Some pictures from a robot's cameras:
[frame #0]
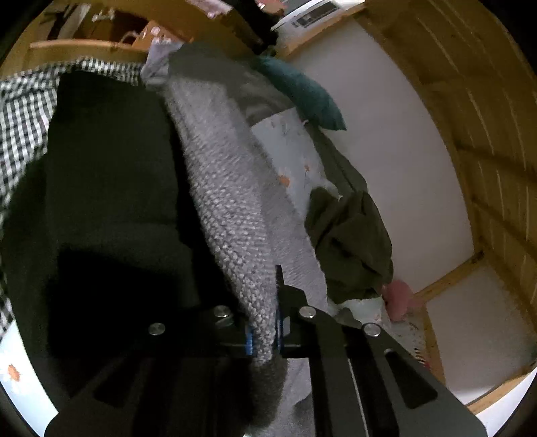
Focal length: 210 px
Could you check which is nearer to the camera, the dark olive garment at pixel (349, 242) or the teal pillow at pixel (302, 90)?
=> the dark olive garment
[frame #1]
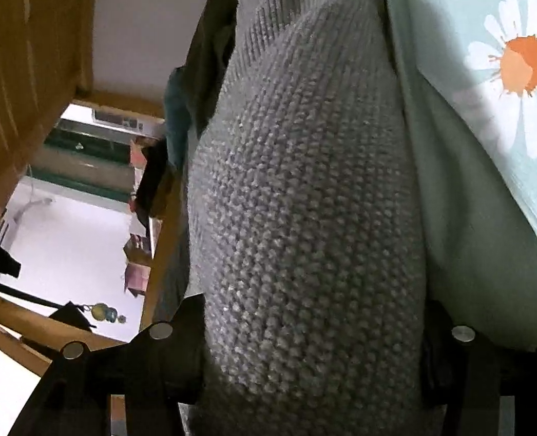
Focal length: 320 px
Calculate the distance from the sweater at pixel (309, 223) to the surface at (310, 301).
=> roughly 1.8 centimeters
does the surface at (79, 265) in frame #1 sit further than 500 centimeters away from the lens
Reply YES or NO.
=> NO
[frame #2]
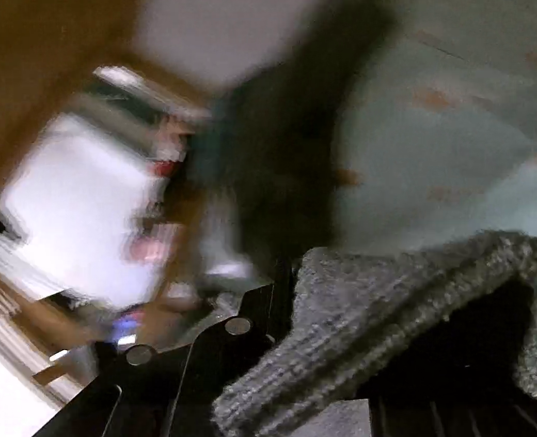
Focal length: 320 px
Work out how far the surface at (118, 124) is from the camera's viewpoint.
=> roughly 206.2 centimeters
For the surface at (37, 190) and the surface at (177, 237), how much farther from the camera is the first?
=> roughly 92.8 centimeters
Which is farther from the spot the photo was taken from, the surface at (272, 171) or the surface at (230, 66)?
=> the surface at (230, 66)
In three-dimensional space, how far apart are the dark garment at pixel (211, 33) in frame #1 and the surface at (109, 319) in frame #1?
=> roughly 87.4 centimeters
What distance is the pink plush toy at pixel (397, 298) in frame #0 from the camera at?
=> roughly 94.7 centimeters
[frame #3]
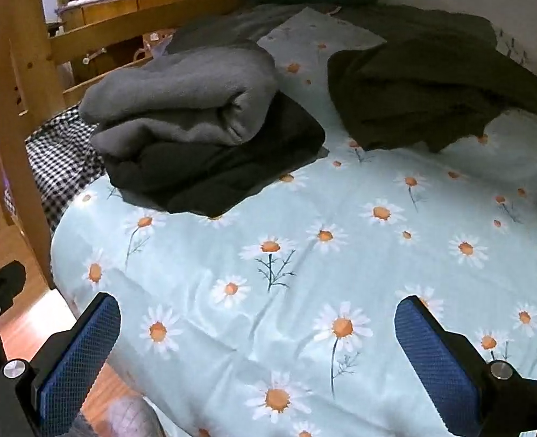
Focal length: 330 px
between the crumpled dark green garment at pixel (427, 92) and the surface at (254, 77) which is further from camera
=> the crumpled dark green garment at pixel (427, 92)
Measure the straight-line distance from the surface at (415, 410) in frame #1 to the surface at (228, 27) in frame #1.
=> roughly 55.0 centimeters
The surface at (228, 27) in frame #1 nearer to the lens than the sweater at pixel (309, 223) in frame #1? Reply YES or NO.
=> NO
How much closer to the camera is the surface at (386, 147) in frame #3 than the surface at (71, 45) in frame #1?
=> 44.6 centimeters
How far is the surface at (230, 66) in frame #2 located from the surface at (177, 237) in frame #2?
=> roughly 67.4 centimeters
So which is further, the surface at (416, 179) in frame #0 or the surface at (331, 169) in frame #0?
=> the surface at (416, 179) in frame #0
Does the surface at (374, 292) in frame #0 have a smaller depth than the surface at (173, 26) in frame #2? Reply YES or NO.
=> YES
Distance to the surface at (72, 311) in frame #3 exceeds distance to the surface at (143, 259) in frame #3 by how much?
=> roughly 8.6 centimeters
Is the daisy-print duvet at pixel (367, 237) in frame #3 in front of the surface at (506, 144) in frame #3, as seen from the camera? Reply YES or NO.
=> YES
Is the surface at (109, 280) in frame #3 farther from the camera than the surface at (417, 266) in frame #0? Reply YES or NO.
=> NO
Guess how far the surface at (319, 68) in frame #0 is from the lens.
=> roughly 79.9 centimeters
